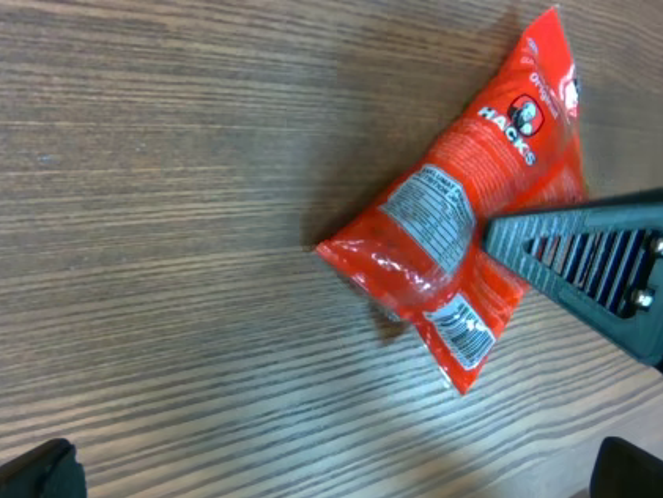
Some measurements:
Sideways adjustment for the white printed label at <429, 210> in centimeters? Reply in plain English.
To be in line with the white printed label at <429, 210>, the fingertips should slide 4 cm to the right.
How far forward until the jaws are level with the white printed label at <429, 210> in centimeters? Reply in plain English.
The gripper's remaining advance to be level with the white printed label at <429, 210> is 14 cm.
